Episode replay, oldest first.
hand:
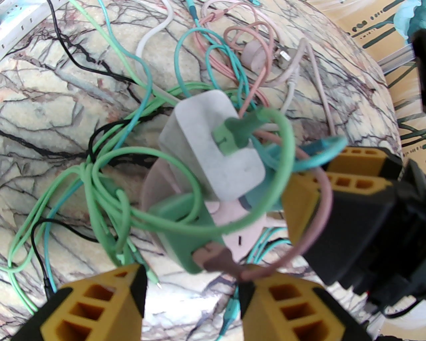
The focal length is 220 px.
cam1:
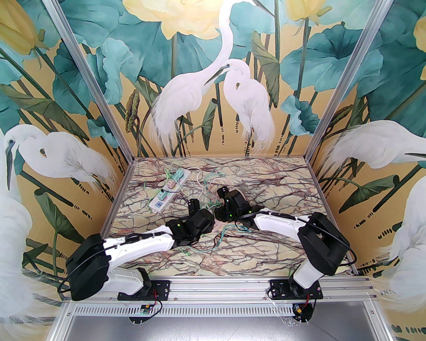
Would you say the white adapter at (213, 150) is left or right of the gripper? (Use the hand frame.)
right
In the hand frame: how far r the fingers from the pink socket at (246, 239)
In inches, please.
My estimate: 3 inches.
